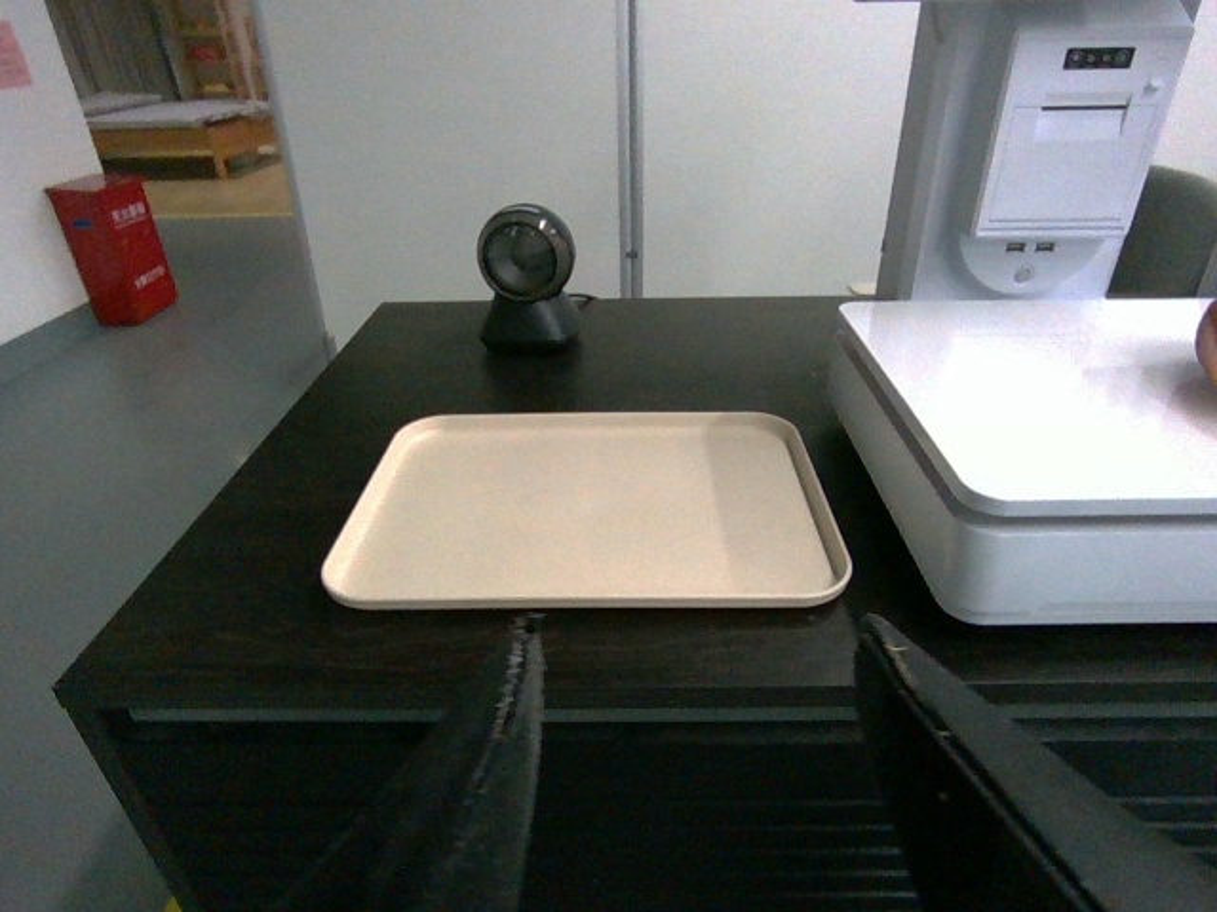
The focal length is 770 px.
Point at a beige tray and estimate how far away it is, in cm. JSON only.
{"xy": [649, 508], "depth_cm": 50.7}
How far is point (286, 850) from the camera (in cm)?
43.5
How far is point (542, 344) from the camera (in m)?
0.744
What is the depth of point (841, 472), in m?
0.541
